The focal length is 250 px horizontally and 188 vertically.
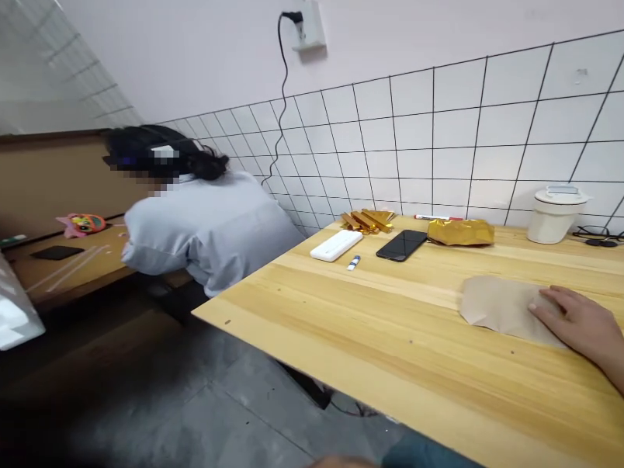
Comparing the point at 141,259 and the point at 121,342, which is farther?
the point at 121,342

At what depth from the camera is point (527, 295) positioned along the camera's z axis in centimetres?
34.9

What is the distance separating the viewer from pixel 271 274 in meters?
0.619

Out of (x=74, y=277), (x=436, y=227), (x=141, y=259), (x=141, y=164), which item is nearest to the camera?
(x=436, y=227)

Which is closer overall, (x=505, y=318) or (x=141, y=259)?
(x=505, y=318)

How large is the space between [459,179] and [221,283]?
2.611ft

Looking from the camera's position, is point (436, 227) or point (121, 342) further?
point (121, 342)

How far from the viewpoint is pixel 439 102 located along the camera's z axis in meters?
0.497

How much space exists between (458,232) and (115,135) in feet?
2.839

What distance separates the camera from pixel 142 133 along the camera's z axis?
71.5 cm

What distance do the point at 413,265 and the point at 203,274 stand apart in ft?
2.448

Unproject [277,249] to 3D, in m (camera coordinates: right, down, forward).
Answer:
(-0.103, 0.069, 0.841)

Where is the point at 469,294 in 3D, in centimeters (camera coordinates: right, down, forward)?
(27.8, 14.4, 38.0)

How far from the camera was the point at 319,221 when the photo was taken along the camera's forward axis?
1.064 meters

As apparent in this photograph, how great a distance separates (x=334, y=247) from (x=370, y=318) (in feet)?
0.845

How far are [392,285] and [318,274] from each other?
17.5 cm

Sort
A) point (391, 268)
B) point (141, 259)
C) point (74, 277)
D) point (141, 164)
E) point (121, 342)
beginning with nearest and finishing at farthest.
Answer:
point (391, 268)
point (141, 164)
point (141, 259)
point (74, 277)
point (121, 342)

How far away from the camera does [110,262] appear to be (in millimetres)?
1059

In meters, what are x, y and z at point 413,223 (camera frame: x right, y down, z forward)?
(0.295, -0.039, 0.673)

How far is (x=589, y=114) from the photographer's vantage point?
1.137 feet

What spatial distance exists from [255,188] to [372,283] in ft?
1.766

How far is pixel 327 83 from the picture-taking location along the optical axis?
2.102 feet

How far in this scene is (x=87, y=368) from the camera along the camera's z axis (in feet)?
4.605
